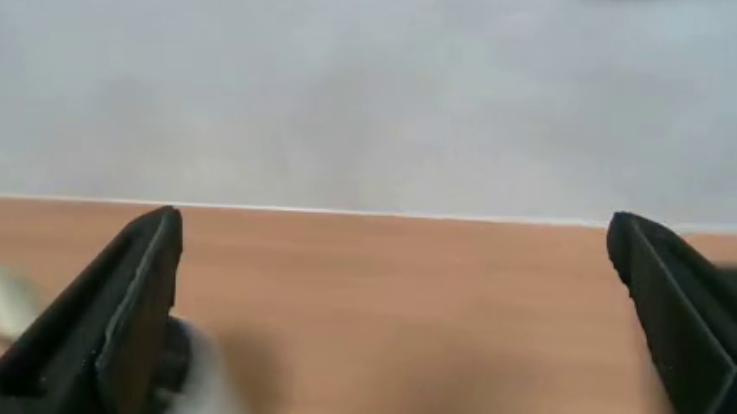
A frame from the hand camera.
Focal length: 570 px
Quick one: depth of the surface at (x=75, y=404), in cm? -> about 8.0 cm
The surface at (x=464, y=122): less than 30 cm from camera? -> no
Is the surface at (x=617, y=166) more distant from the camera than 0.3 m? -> yes
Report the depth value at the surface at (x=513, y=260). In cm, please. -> about 71.4 cm
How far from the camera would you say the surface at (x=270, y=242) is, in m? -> about 0.825 m
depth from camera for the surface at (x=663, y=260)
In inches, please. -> about 4.4 in
